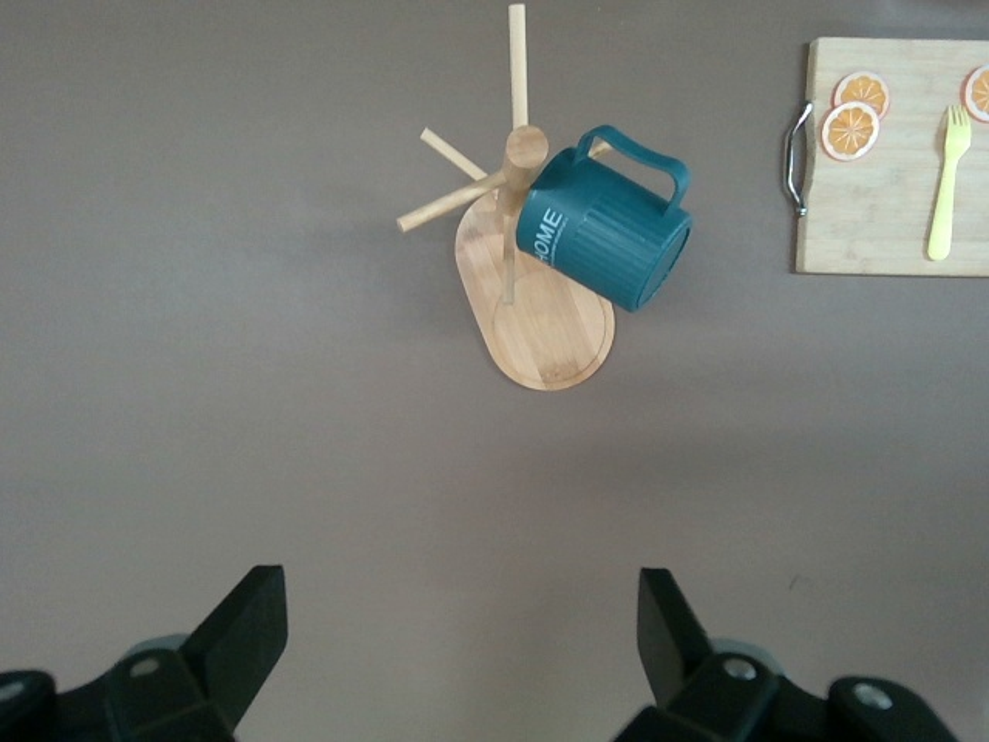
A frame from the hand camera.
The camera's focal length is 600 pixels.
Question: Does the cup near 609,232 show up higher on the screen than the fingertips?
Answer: yes

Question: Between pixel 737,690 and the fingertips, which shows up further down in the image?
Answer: pixel 737,690

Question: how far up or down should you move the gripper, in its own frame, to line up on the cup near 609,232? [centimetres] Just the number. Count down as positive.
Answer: -13.5

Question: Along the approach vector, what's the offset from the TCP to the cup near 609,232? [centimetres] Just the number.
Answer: 23.1

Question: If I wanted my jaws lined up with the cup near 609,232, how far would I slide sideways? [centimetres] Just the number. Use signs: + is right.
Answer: +8.0

